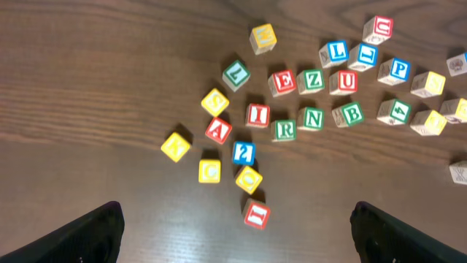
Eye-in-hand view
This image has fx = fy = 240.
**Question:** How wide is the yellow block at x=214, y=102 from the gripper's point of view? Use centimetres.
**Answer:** 3.2

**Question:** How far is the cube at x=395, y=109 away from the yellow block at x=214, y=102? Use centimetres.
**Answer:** 27.7

